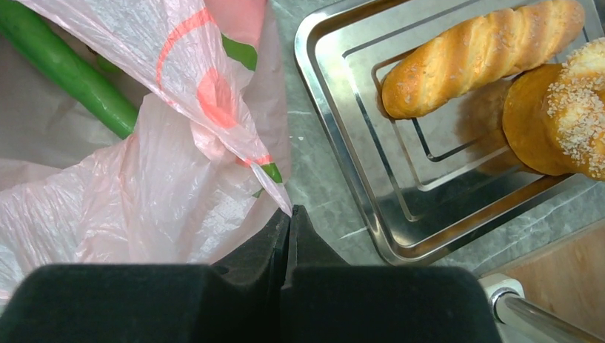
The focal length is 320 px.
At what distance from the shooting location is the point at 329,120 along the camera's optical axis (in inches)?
11.72

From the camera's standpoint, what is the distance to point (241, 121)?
13.4 centimetres

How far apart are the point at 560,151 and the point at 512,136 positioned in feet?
0.162

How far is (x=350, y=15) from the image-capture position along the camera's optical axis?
29.8cm

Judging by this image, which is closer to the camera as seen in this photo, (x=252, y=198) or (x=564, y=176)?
(x=252, y=198)

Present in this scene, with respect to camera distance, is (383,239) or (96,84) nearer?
(96,84)

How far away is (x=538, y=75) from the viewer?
1.000 feet

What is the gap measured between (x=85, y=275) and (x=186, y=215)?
0.144 m

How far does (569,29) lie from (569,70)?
74 mm

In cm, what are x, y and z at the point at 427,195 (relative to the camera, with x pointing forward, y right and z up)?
(31.8, 12.5, -2.3)

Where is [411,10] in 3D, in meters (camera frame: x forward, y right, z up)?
(0.308, 0.106, 0.156)

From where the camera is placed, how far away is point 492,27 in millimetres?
287

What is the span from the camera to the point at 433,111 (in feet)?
1.040

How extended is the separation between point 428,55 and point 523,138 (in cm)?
12.9

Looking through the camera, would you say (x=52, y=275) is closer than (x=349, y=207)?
Yes

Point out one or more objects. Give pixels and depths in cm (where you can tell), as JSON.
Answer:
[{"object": "baguette", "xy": [480, 50], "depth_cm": 28.4}, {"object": "metal tray", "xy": [355, 150], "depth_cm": 30.4}, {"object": "ring-shaped bun", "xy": [569, 117]}]

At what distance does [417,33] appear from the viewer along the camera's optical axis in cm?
31.0

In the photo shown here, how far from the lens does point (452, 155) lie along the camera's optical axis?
0.322 m
